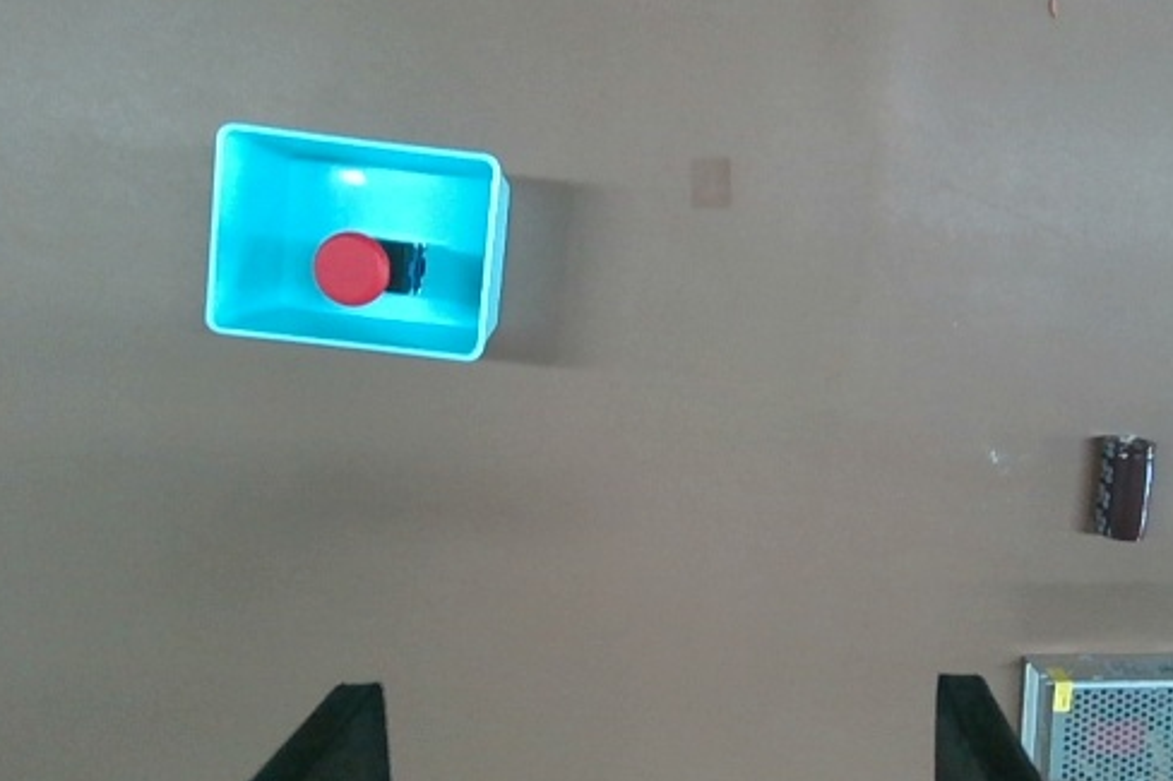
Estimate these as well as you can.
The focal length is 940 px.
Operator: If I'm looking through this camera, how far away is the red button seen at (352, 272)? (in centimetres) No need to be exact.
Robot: Roughly 48 cm from the viewpoint.
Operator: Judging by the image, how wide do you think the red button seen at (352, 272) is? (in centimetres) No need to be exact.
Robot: I'd put it at 4 cm.
